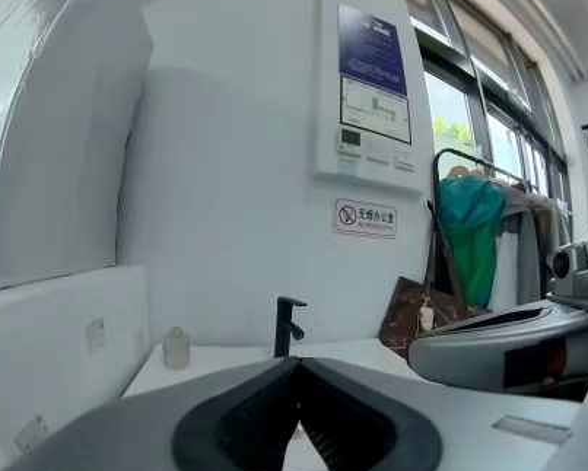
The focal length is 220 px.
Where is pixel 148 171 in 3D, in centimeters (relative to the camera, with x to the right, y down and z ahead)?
(-41.4, -18.9, 55.5)

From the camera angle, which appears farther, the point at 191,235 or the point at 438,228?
the point at 438,228

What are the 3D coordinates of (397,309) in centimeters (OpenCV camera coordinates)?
(35.9, 25.3, 69.3)

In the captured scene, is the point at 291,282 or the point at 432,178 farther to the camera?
the point at 432,178

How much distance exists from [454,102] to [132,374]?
2.383 meters

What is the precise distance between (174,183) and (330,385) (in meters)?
0.647

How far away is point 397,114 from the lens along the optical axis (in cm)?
73.7

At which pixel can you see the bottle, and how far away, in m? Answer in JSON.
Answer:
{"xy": [175, 349], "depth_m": 0.439}

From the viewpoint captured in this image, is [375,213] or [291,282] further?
[375,213]

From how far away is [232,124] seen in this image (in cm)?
62.6

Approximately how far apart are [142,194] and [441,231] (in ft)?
3.225

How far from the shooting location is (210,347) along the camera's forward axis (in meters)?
0.553

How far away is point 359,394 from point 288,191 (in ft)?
2.060

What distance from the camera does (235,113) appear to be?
62.9 centimetres

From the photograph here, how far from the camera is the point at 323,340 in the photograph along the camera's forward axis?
0.662 m

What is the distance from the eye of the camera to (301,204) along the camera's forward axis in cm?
66.8

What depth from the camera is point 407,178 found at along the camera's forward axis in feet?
2.391

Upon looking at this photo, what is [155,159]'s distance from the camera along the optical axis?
1.843ft
